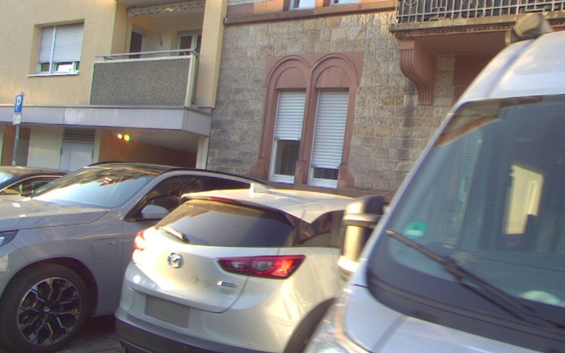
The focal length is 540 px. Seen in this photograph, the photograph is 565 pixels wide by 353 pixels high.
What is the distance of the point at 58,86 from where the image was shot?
1586cm

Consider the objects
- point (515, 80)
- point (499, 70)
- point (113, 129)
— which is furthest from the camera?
point (113, 129)

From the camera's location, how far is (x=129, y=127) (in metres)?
12.7

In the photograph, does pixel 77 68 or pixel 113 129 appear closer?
pixel 113 129

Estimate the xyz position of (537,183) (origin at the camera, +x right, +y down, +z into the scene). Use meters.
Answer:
(1.78, 0.04, 3.60)

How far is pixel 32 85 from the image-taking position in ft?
54.8

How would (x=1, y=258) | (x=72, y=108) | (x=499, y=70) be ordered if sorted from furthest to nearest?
(x=72, y=108), (x=1, y=258), (x=499, y=70)

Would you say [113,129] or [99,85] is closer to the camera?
[113,129]

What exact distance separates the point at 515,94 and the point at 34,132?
1655 cm

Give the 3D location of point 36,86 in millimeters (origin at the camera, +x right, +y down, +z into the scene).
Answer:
(-6821, -2399, 16538)

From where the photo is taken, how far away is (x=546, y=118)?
6.43 feet

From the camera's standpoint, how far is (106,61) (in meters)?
14.4

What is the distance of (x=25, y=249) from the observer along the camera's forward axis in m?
4.53

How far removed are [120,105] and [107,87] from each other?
0.73m

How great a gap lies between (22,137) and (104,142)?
4652 millimetres

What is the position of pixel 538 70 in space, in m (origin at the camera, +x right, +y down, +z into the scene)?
(1.02, -0.41, 2.07)

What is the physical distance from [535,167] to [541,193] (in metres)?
0.20

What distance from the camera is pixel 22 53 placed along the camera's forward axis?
17.1 metres

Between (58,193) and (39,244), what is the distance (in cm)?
170

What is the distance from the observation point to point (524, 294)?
10.7 ft

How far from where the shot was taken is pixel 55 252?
4.70 m

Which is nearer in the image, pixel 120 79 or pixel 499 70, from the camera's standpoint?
pixel 499 70

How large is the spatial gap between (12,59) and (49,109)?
3797 millimetres
